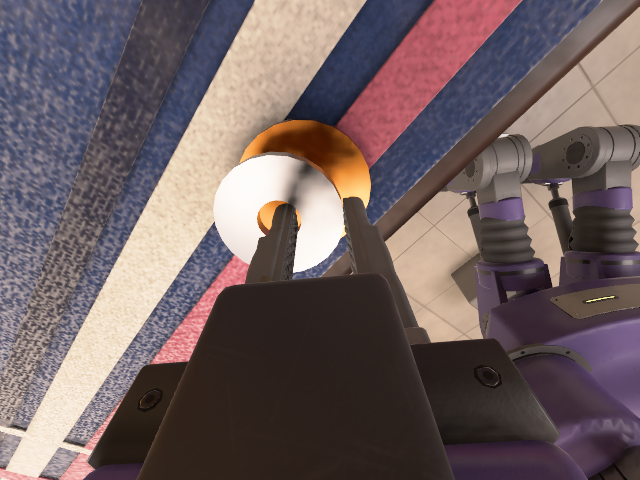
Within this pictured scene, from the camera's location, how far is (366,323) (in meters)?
0.041

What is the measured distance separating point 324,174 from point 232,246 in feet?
0.236

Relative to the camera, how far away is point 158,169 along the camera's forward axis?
215 millimetres

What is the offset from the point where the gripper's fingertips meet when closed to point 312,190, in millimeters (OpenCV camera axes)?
(-4, -11, -13)

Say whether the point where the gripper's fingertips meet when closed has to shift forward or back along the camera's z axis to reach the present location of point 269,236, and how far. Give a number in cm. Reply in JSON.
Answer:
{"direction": "back", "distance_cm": 3.7}

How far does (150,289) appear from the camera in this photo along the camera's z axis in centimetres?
27.1

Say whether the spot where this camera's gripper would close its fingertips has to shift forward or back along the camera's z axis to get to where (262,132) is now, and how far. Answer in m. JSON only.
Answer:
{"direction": "forward", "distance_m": 0.020}

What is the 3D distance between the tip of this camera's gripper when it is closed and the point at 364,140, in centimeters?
7.2

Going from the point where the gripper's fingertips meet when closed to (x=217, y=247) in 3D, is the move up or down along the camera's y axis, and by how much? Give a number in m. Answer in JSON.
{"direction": "down", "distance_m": 0.023}

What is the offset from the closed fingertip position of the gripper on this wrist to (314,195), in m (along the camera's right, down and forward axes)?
(-0.003, -0.009, -0.012)

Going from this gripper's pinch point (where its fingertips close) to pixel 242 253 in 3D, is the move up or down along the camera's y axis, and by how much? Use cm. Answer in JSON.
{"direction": "down", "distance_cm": 2.5}

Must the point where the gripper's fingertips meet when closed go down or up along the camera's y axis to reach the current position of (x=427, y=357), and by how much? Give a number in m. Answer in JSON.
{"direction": "down", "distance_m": 0.041}

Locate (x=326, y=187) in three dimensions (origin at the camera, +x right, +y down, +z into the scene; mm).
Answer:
(4, -29, 154)

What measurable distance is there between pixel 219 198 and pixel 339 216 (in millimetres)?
68

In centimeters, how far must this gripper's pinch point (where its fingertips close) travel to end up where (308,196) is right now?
1.5

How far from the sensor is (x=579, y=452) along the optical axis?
0.290m

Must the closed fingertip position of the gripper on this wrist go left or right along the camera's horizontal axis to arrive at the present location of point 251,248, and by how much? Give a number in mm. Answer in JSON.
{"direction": "left", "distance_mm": 42}

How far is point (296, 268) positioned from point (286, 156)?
0.233 ft

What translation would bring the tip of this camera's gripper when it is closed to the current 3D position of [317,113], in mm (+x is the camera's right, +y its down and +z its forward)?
(-2, -72, 28)

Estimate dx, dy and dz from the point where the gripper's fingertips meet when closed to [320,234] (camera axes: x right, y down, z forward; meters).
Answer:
(0.000, 0.013, 0.001)
